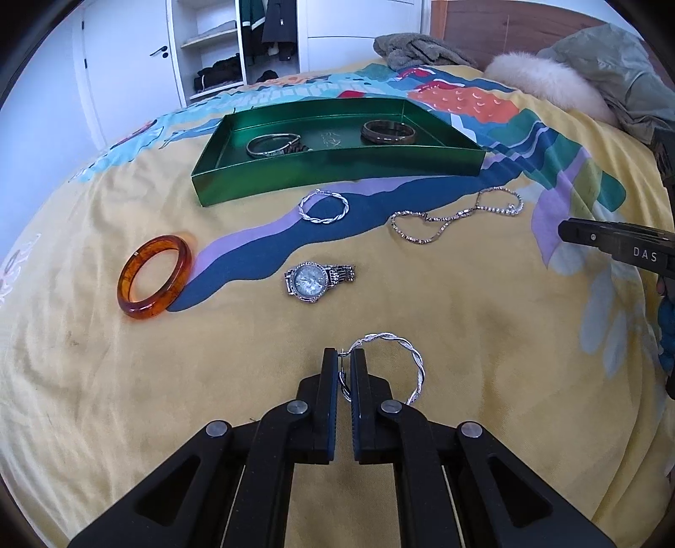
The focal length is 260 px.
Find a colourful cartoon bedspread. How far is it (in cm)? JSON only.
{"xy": [535, 334], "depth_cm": 13.4}
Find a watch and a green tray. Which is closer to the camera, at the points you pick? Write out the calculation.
Watch: at (308, 280), depth: about 15.9 cm
Green tray: at (226, 174), depth: about 19.3 cm
Compare the depths: 15.9 < 19.3
Closer to the camera: watch
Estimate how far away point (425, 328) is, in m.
0.141
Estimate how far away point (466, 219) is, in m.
0.200
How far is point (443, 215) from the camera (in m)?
0.203
